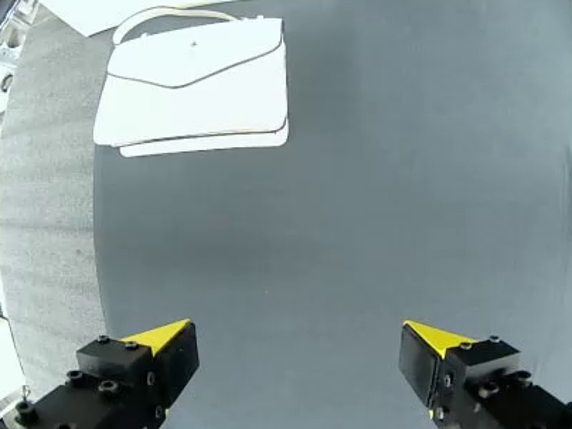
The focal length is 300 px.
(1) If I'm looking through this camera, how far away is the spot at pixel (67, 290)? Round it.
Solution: 0.33 metres
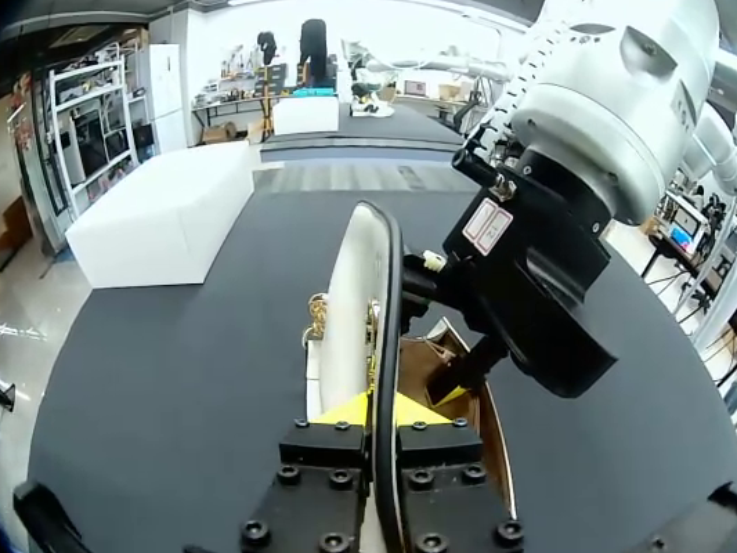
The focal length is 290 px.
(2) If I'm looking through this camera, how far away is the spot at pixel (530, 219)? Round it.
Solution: 0.12 metres
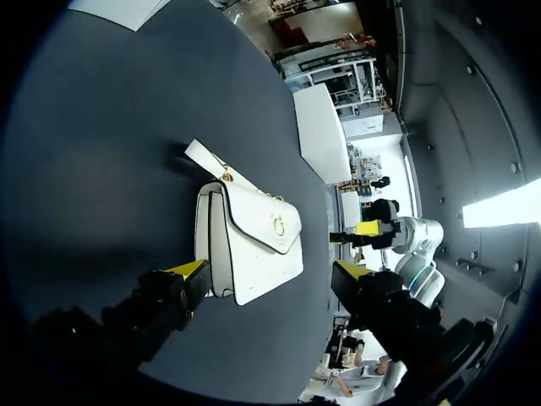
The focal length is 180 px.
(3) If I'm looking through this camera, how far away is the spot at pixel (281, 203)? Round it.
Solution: 0.30 metres
